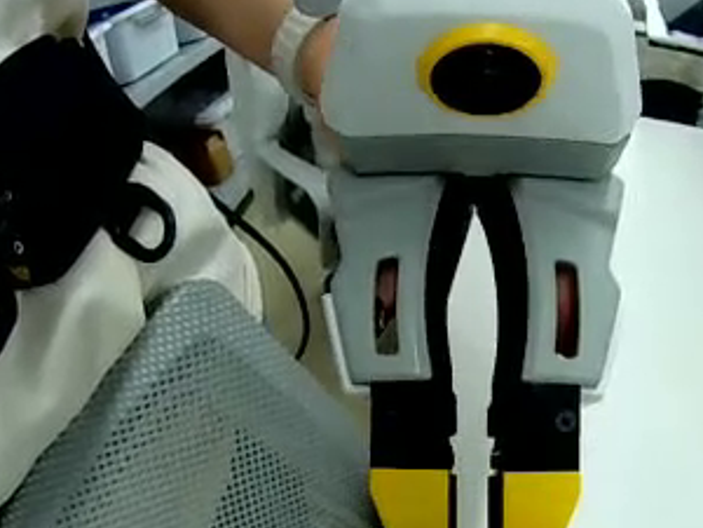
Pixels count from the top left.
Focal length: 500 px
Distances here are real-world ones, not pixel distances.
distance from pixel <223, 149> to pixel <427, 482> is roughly 184.6 centimeters
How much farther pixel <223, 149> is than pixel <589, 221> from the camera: 168.7 centimeters.
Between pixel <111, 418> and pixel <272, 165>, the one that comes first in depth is pixel <111, 418>.
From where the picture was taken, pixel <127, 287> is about 17.9 centimeters away.
